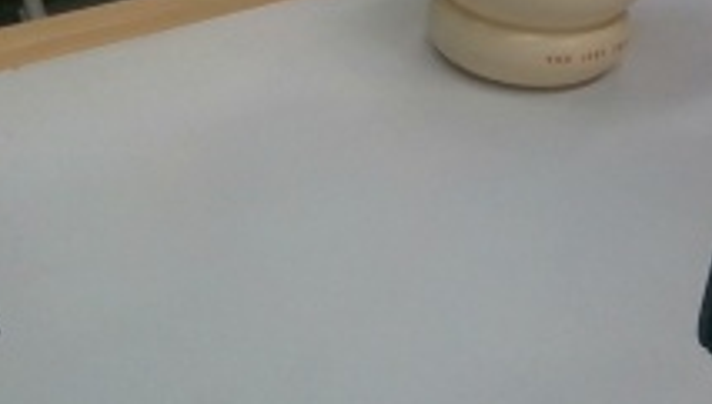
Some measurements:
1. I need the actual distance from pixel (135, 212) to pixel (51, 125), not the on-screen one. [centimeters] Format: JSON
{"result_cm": 8.2}
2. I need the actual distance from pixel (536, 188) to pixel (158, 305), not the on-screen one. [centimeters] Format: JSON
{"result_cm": 16.2}
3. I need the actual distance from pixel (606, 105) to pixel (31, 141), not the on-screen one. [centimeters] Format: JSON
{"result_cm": 27.5}
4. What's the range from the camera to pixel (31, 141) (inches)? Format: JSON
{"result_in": 12.7}
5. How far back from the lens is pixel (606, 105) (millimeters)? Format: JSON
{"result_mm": 364}
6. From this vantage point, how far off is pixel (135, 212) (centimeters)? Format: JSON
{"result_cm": 28.8}
